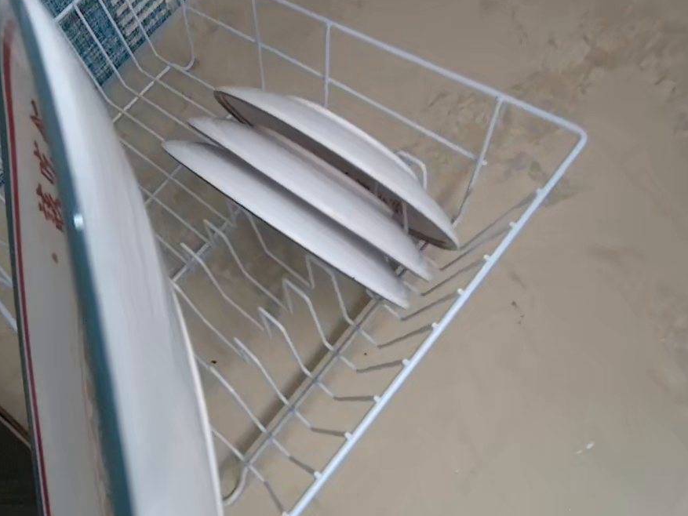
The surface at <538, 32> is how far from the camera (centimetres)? About 56.8 cm
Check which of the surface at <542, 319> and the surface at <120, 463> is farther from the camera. The surface at <542, 319>
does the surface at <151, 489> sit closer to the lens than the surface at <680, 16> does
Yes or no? Yes
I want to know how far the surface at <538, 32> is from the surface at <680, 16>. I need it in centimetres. About 11.2 cm
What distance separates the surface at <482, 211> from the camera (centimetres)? About 48.3 cm
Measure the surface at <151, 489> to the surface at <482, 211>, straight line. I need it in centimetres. About 44.9 cm
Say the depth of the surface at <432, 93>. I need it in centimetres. About 54.3 cm
